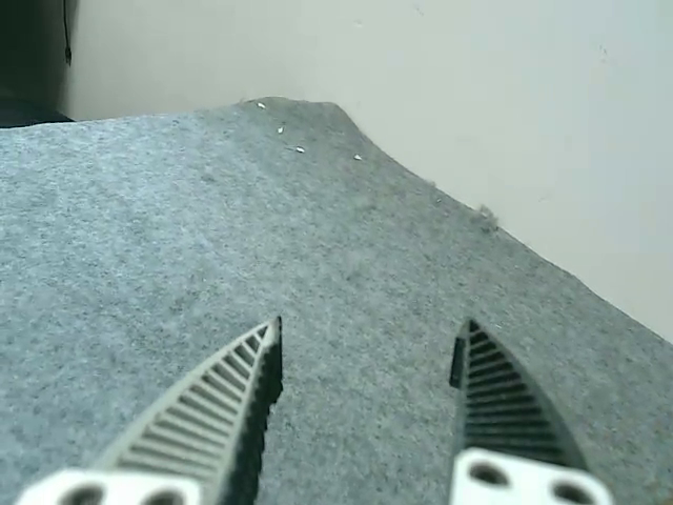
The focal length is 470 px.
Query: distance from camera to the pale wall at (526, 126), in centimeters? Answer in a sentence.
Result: Seen from the camera, the pale wall at (526, 126) lies at a depth of 42.7 centimeters.
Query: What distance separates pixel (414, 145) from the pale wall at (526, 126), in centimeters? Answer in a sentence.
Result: The pale wall at (526, 126) lies at a distance from pixel (414, 145) of about 10.3 centimeters.
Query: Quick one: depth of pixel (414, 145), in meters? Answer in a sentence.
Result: Pixel (414, 145) lies at roughly 0.474 meters from the camera.
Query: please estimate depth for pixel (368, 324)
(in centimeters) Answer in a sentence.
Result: Pixel (368, 324) has a depth from the camera of 27.5 centimeters.
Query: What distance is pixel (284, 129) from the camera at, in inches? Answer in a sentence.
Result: The estimated depth of pixel (284, 129) from the camera is 15.8 inches.
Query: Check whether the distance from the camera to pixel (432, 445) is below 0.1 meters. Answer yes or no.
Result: No.
